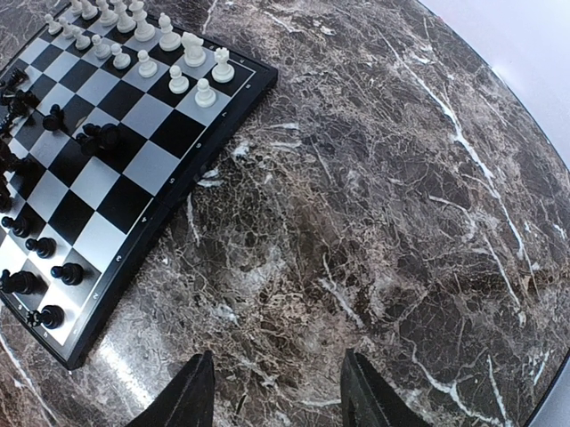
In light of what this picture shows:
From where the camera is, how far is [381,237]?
0.22m

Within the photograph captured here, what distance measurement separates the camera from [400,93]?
259mm

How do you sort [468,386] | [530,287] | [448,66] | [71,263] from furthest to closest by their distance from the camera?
[448,66] > [530,287] > [468,386] > [71,263]

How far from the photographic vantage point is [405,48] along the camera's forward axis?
27.8 centimetres

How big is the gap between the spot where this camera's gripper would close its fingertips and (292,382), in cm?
11.8

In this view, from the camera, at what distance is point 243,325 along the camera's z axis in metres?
0.20

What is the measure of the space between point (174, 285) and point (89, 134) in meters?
0.13

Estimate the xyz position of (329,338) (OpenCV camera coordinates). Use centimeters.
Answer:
(3.8, 8.8, 20.1)

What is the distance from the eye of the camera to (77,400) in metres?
0.17

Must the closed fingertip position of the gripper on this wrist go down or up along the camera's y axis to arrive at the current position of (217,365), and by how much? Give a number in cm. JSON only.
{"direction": "down", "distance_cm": 5.2}

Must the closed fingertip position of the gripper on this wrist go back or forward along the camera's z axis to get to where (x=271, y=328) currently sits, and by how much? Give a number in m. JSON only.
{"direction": "forward", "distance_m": 0.106}

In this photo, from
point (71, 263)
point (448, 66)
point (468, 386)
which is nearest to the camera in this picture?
point (71, 263)

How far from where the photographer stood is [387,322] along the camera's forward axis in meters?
0.21

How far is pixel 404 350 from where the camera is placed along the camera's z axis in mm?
203

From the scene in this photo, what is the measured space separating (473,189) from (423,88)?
112mm

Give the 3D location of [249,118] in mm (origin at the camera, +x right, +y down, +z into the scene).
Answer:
(-21, -77, 237)

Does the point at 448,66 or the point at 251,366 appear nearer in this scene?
the point at 251,366

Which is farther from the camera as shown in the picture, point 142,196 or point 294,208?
point 294,208

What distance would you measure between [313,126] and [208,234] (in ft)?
0.39

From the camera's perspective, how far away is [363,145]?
24.1 cm

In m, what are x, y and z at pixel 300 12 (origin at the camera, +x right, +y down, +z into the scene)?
(0.026, -0.215, 0.276)

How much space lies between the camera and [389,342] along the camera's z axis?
0.669 ft

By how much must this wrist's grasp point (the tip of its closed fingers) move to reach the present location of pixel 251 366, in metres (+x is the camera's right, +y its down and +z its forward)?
(-0.017, 0.053, 0.098)

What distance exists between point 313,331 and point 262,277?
0.170ft

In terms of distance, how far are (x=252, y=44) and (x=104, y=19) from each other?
0.505 ft

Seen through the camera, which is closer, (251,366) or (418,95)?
(251,366)

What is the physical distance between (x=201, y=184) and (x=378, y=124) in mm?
156
